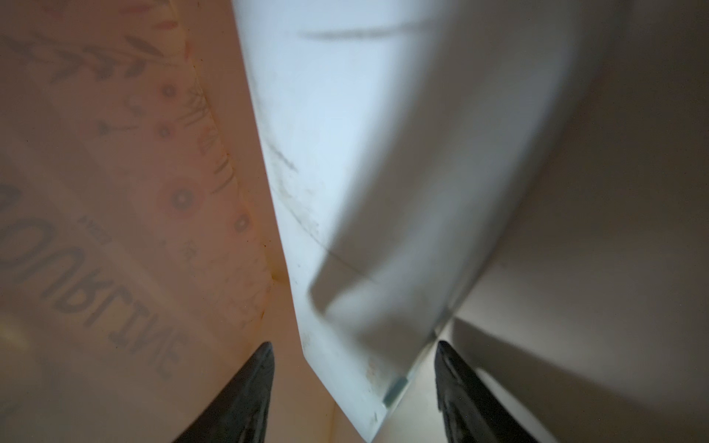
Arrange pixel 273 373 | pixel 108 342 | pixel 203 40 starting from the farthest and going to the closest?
pixel 203 40
pixel 108 342
pixel 273 373

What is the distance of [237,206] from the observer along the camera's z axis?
22.4 centimetres

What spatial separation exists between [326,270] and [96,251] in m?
0.144

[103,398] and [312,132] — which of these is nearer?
[312,132]

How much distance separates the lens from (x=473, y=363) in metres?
0.086

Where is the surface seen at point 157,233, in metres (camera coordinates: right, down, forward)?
(-0.133, 0.010, 0.171)

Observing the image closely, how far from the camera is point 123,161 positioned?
0.489 ft

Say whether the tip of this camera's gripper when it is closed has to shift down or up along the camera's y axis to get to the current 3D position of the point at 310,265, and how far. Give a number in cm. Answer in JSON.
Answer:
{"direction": "up", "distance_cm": 3.1}

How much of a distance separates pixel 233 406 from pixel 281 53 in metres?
0.085

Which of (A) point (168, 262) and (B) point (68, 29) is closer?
(B) point (68, 29)

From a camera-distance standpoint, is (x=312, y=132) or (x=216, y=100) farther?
(x=216, y=100)

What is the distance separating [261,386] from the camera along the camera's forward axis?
8.3 cm

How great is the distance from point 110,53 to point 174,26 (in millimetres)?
44

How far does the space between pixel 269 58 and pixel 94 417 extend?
19.1 cm

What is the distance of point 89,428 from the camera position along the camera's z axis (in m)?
0.129

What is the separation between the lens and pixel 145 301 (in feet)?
0.539

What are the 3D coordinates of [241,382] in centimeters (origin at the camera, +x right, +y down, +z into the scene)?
(-3.2, 4.5, 7.3)

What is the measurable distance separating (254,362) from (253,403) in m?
0.011

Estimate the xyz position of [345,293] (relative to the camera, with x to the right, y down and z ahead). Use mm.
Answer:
(-2, 29, 101)

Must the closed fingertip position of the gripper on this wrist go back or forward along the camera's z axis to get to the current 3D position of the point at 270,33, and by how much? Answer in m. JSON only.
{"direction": "back", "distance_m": 0.034}

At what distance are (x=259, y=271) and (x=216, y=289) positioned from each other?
4.9 cm

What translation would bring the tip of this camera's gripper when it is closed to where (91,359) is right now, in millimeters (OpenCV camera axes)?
(-141, 21, 39)

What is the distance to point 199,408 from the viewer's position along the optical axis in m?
0.186

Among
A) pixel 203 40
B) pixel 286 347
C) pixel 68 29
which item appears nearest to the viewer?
pixel 68 29

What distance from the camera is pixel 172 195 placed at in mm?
176

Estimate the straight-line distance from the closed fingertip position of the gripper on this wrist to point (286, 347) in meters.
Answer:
0.172

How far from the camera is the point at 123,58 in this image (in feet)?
0.465
